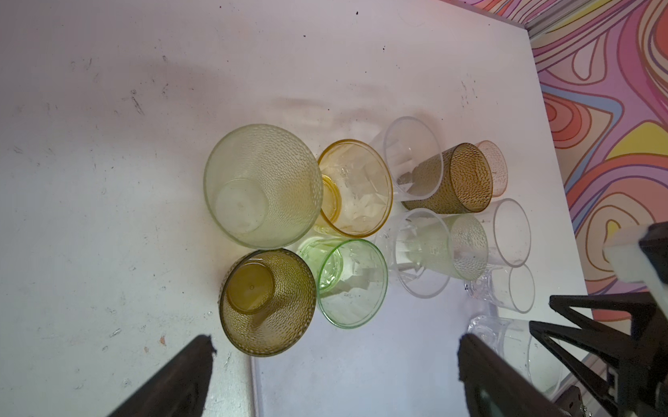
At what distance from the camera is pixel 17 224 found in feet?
0.647

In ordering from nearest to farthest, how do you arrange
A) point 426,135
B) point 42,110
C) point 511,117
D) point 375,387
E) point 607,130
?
point 42,110 → point 426,135 → point 375,387 → point 511,117 → point 607,130

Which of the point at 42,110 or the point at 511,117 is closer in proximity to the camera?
the point at 42,110

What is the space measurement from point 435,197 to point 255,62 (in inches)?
10.00

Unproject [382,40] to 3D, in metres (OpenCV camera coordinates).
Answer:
(0.074, -0.238, 0.397)

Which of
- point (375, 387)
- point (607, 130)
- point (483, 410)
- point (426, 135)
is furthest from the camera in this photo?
point (607, 130)

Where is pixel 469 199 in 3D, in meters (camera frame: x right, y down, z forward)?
(0.157, -0.010, 0.309)

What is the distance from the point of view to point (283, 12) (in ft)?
1.057

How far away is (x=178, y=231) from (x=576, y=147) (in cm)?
86.1

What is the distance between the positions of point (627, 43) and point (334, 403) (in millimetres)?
850

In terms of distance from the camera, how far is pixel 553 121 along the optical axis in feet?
2.240

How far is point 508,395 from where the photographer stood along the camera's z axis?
0.071 meters

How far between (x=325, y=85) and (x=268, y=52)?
0.076m

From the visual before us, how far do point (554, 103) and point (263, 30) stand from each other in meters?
0.741

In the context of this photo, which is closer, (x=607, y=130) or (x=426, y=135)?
(x=426, y=135)

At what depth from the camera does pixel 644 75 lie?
54.4cm

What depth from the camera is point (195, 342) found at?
0.291ft

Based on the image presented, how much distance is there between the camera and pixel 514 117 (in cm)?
56.0

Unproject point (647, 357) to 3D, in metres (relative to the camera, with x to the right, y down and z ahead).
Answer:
(0.222, 0.099, 0.193)

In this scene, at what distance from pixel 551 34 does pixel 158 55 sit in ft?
2.799

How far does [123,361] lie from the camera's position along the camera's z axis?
218 mm

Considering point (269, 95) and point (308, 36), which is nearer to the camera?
point (269, 95)

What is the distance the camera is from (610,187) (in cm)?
62.1
